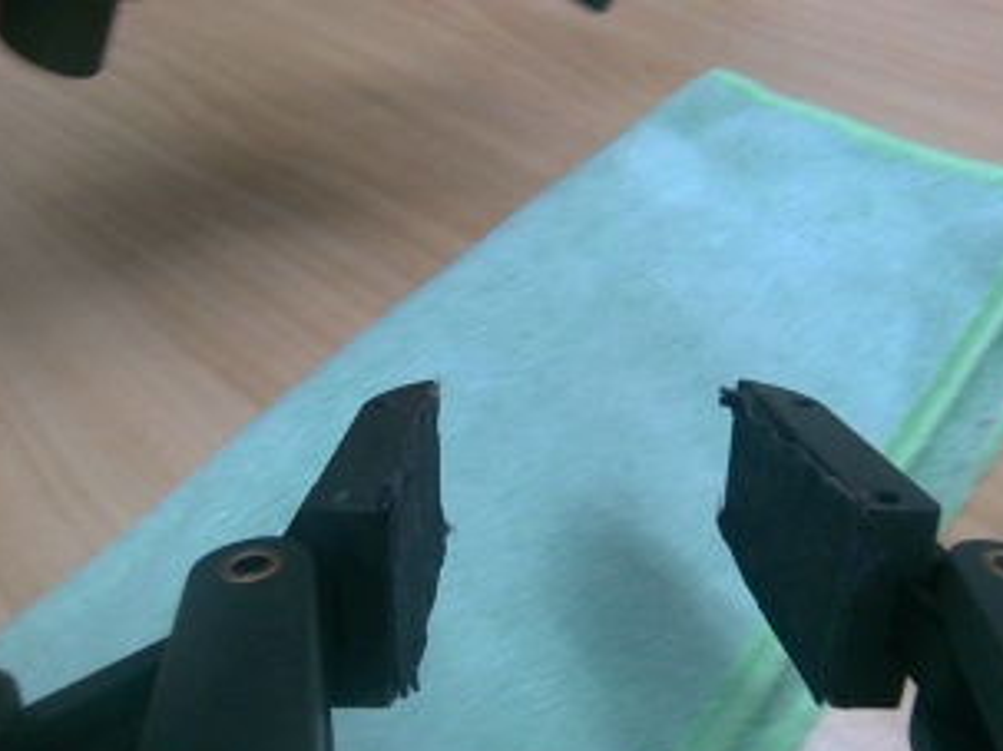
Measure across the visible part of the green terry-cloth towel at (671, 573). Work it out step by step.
Actual span ≈ 13.6 cm
Opposite edges: (432, 283), (803, 732)
Span in the image = sqrt((803 - 432)^2 + (732 - 283)^2) = 582 px
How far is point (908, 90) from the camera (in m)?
0.231
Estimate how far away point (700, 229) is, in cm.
20.1
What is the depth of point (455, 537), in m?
0.152
